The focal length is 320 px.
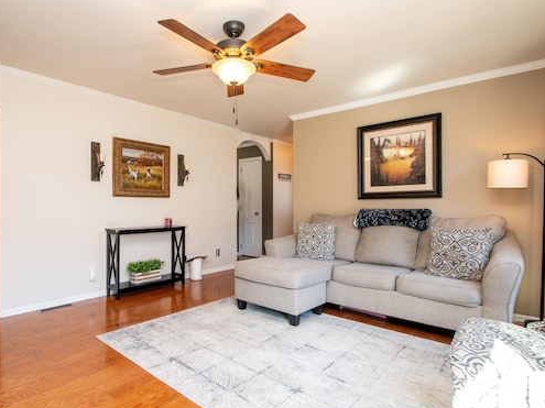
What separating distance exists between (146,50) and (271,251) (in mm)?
2439

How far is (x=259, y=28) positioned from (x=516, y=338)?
2565mm

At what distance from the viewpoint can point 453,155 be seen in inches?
146

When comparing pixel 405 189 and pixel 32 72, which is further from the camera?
pixel 405 189

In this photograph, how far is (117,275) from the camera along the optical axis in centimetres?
366

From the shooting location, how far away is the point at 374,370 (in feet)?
7.29

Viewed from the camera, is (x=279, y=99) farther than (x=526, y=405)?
Yes

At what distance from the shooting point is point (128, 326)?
2.85 metres

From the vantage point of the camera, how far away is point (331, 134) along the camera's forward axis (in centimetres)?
458

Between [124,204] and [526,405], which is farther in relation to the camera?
[124,204]

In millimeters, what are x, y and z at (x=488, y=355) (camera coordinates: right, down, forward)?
(968, 690, 1507)

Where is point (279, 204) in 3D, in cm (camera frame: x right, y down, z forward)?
(12, 1, 692)

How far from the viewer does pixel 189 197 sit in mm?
4875

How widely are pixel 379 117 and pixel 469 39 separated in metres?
1.45

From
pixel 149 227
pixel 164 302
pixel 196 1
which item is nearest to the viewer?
pixel 196 1

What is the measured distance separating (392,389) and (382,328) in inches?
42.7

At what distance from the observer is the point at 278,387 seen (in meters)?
1.96

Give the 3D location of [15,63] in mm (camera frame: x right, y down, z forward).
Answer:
(-2445, -1339, 2907)

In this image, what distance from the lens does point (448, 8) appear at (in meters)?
2.35

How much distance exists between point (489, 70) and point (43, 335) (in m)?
4.91

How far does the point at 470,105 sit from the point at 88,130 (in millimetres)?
4278

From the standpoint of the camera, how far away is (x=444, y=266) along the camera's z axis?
3.03m

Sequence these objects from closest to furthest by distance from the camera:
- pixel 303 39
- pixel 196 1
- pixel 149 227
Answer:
pixel 196 1 < pixel 303 39 < pixel 149 227
